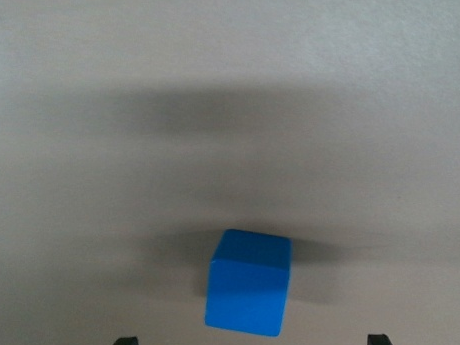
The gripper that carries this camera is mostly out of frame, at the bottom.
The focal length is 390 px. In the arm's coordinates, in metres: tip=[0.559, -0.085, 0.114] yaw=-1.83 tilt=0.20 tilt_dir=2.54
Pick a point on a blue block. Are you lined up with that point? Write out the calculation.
Blue block: at (249, 278)
Spot straight below the gripper: (270, 253)
Offset right in the picture ≈ -0.012 m
Offset up in the picture ≈ -0.010 m
Picture right, in the arm's axes = (cos(yaw), sin(yaw)) = (cos(-1.83), sin(-1.83)) = (-0.256, -0.967)
Picture up, in the arm's axes = (-sin(yaw), cos(yaw)) = (0.967, -0.256)
Move = offset right · picture right + offset up · picture up = -0.012 · (-0.256, -0.967) + (-0.010) · (0.967, -0.256) = (-0.007, 0.014) m
Goal = tip + move = (0.559, -0.085) + (-0.007, 0.014) = (0.552, -0.071) m
Distance to move = √((-0.007)² + 0.014²) = 0.016 m
Lined up (within 0.02 m)? 0.016 < 0.02, so yes
